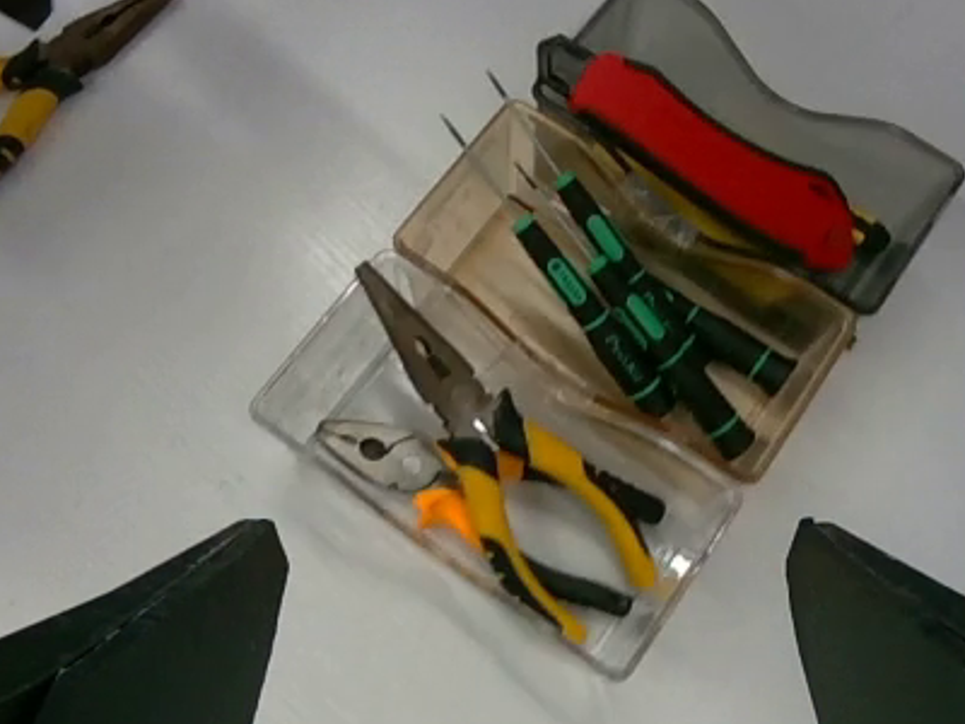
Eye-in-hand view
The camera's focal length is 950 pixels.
To line up with the pliers at pixel (47, 73), the gripper must shift left.
The range from the camera to the pliers at pixel (47, 73) is 0.424 m.
